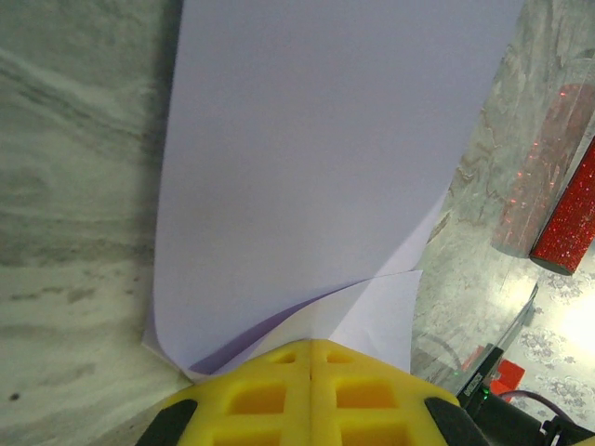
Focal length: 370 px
**Question:** Tell me the distance from the viewpoint to pixel [410, 125]. Use a full sentence.
**Answer:** Relative to the camera, pixel [410, 125] sits at a depth of 3.6 inches.

**Question:** If I'm looking through this camera, how far away is pixel [155, 389]? Use a full sentence.
**Answer:** The distance from the camera to pixel [155, 389] is 2.4 inches.

**Question:** how far away is pixel [465, 124] from the camera in this shot
Use a full sentence.
**Answer:** Looking through the camera, pixel [465, 124] is about 4.6 inches away.

**Question:** Estimate the real-world distance between pixel [430, 59] and pixel [465, 124]. Tell me briefly.
**Answer:** Straight-line distance, pixel [430, 59] to pixel [465, 124]: 1.4 inches.

**Question:** Tell me the distance between the camera and pixel [422, 98]. Use a full sentence.
**Answer:** Pixel [422, 98] is at a depth of 3.6 inches.

**Question:** How far away does pixel [541, 237] sit from the point where this was shot? Use a full sentence.
**Answer:** Pixel [541, 237] lies at roughly 13.8 inches from the camera.

